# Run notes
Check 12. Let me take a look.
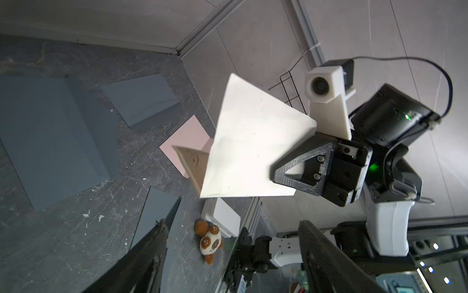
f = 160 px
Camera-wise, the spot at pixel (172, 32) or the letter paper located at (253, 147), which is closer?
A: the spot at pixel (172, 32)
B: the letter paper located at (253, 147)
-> B
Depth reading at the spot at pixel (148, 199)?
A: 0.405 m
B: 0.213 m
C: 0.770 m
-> A
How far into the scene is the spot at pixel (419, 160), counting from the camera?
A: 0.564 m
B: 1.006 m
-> A
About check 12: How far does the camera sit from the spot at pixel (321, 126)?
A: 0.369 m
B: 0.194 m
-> B
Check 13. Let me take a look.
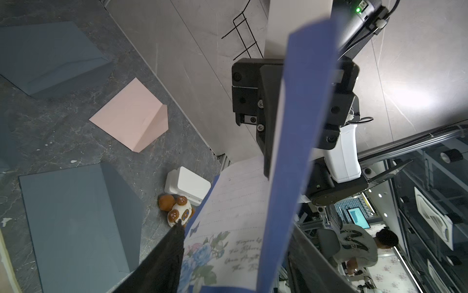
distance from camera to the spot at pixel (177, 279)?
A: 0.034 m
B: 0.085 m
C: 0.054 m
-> B
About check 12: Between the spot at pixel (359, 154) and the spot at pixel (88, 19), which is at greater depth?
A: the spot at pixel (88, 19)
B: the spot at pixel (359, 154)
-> A
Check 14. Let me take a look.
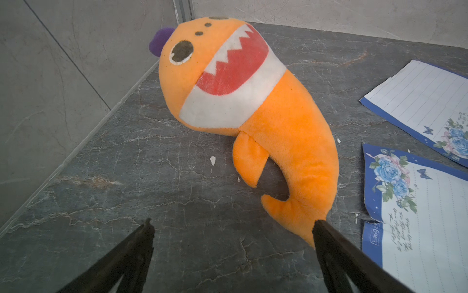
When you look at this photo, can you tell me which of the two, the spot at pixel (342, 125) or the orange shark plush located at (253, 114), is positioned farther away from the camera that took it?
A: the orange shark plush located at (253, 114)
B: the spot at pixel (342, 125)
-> B
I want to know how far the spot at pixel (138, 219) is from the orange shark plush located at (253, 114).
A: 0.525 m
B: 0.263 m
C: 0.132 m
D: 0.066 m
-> C
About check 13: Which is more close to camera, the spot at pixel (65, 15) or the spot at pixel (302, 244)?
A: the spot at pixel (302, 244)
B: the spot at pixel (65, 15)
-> A
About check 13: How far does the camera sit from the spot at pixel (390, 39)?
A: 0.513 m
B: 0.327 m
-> A
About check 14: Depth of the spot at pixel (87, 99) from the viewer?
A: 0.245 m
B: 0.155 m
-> A
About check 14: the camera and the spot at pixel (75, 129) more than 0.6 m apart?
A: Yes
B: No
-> B
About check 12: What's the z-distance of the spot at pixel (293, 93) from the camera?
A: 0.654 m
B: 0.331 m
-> A
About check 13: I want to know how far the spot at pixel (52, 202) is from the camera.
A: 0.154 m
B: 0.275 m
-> B
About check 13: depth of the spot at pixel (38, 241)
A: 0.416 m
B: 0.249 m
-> B
